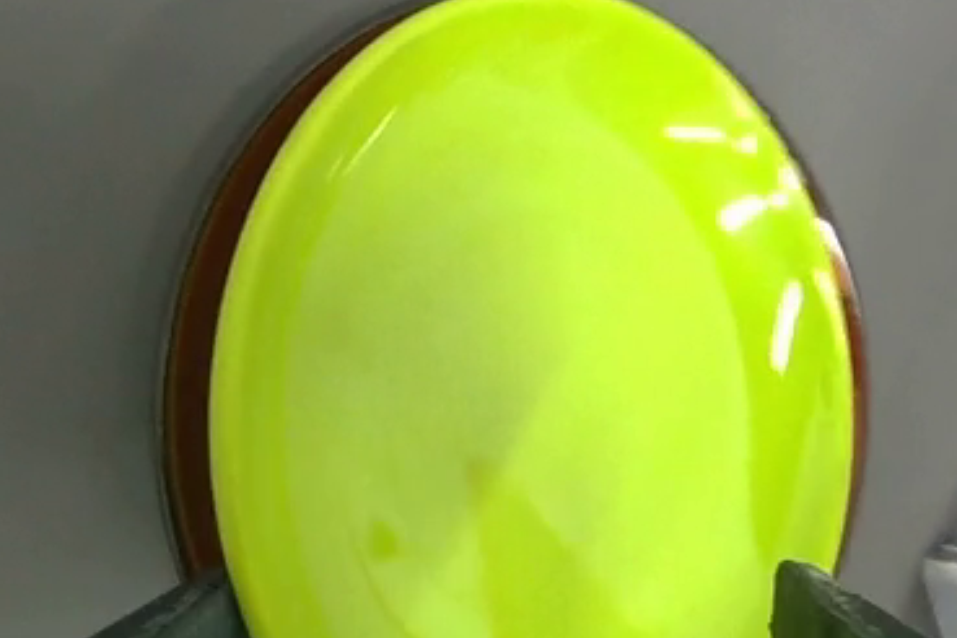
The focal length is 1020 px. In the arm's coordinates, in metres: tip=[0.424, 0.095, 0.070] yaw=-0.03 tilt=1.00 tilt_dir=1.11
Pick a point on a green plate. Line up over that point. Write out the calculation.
Green plate: at (535, 379)
Spot straight below the gripper: (401, 569)
Error right in the image ≈ 0.029 m
Error up in the image ≈ 0.035 m
Image right, in the arm's axes = (cos(yaw), sin(yaw)) = (cos(-0.03), sin(-0.03)) = (1.000, -0.030)
Image up, in the arm's axes = (-sin(yaw), cos(yaw)) = (0.030, 1.000)
Move = error right × image right + error up × image up = 0.029 × (1.000, -0.030) + 0.035 × (0.030, 1.000) = (0.030, 0.034) m
Goal = tip + move = (0.424, 0.095) + (0.030, 0.034) = (0.454, 0.129) m
Distance to move = √(0.030² + 0.034²) = 0.045 m
Lined up already (within 0.02 m)? 0.045 ≥ 0.02, so no
